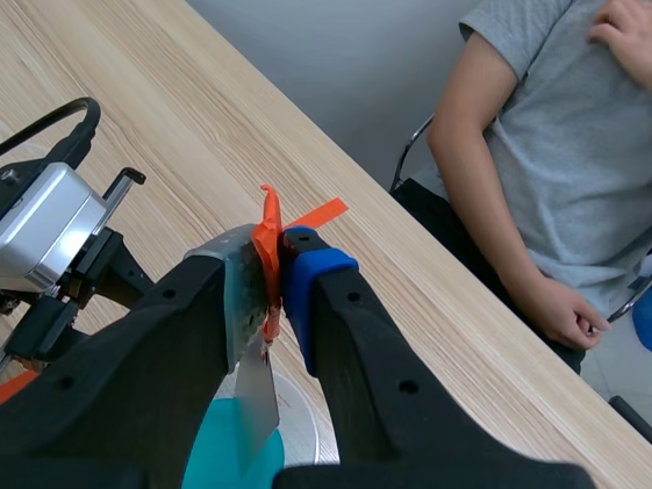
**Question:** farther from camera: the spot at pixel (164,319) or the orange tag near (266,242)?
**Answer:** the orange tag near (266,242)

